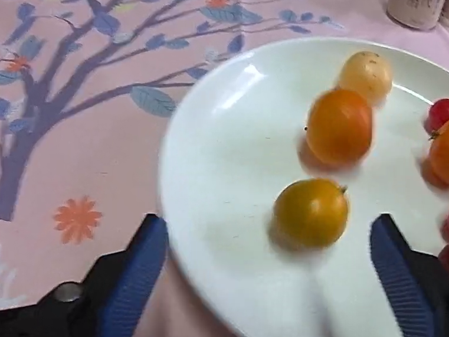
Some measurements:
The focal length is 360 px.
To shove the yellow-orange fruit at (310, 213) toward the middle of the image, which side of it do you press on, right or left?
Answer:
right
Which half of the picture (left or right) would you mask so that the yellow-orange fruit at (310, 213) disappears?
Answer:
right
